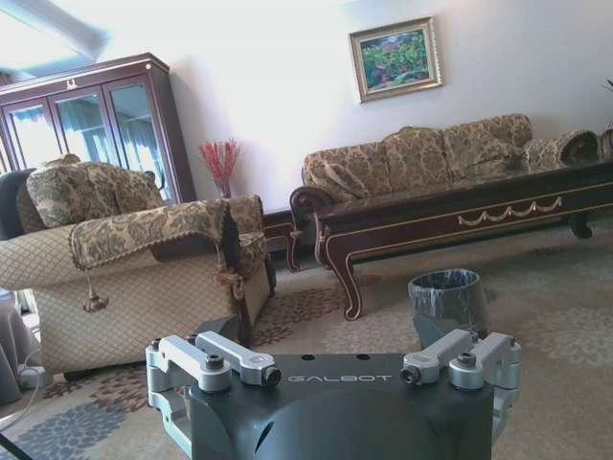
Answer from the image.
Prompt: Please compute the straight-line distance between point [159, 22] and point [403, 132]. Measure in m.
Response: 2.58 metres

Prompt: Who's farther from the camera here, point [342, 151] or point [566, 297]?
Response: Point [342, 151]

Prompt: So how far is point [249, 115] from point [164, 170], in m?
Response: 0.98 metres

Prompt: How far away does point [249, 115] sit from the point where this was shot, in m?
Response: 3.69 metres

